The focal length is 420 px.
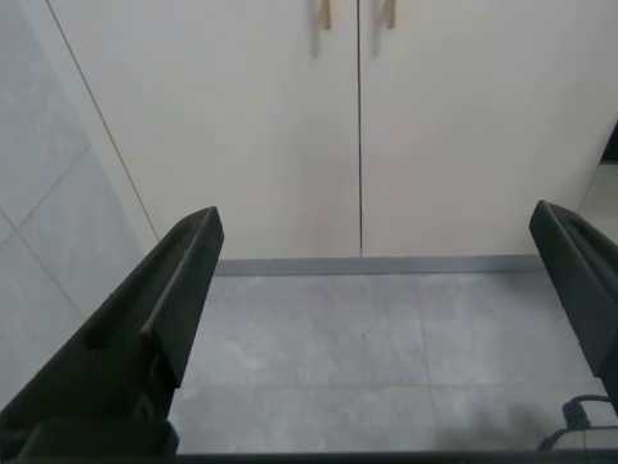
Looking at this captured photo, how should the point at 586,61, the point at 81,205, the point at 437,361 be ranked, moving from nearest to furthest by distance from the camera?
1. the point at 586,61
2. the point at 81,205
3. the point at 437,361

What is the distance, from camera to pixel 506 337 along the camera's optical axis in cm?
84.8

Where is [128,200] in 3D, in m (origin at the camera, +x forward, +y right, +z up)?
(0.816, -0.337, 0.059)

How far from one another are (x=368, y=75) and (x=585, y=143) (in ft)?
1.251

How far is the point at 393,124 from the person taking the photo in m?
0.660

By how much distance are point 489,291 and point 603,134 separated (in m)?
0.426

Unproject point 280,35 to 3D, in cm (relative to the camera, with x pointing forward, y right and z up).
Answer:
(57.9, -3.9, 26.9)

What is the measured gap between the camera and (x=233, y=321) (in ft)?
3.154

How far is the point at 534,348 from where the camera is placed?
82.1 cm

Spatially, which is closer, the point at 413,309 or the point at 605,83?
the point at 605,83

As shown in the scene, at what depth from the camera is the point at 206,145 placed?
0.716 metres

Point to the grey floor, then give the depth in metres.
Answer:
(362, 348), 0.872 metres

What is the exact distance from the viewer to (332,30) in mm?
568

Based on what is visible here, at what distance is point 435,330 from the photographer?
0.882m

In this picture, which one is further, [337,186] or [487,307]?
[487,307]

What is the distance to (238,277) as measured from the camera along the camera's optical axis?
1.045 metres

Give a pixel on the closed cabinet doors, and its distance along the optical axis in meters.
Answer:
(367,115), 0.653 meters

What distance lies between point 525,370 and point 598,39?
1.972 ft

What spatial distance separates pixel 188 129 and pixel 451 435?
698mm
